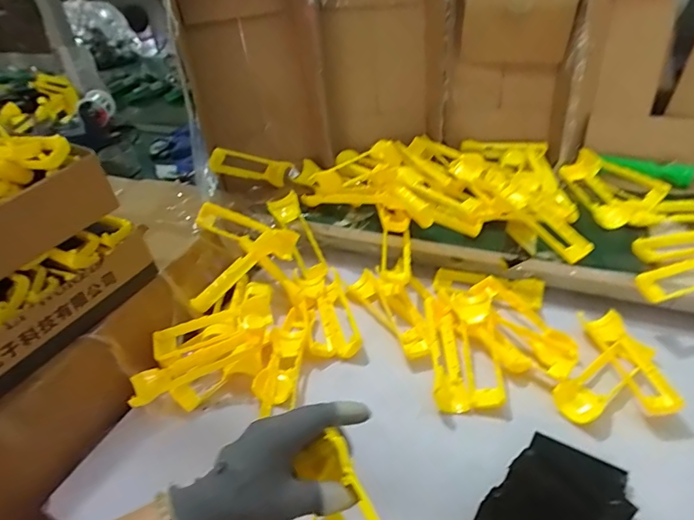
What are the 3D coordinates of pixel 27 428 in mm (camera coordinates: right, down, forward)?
(-347, 183, 492)

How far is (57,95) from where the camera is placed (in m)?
1.350

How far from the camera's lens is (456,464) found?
1.742 feet

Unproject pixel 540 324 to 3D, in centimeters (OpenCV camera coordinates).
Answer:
(27.0, 9.0, 63.4)

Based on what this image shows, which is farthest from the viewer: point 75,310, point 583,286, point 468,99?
point 468,99

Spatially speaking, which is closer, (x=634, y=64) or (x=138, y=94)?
(x=634, y=64)

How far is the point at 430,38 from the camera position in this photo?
947 mm

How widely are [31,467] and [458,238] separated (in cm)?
64.6

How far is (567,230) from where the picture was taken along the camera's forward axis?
694 mm

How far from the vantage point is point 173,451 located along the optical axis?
56.5 centimetres

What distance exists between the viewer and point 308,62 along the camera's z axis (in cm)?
87.2

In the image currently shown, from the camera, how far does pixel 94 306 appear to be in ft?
1.852

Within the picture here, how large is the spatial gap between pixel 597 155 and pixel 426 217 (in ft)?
1.237

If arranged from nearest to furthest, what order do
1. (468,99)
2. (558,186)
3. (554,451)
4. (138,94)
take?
(554,451)
(558,186)
(468,99)
(138,94)

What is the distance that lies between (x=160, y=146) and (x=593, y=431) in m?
1.029

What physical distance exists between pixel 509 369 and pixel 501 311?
0.409 feet

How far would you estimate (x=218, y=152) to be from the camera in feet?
2.623

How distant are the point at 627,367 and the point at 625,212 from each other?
27.9cm

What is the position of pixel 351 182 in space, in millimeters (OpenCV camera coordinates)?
(8, -138, 812)

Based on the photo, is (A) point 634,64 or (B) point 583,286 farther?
(A) point 634,64

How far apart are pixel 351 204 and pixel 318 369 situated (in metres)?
0.325

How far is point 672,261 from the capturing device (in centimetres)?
63.3
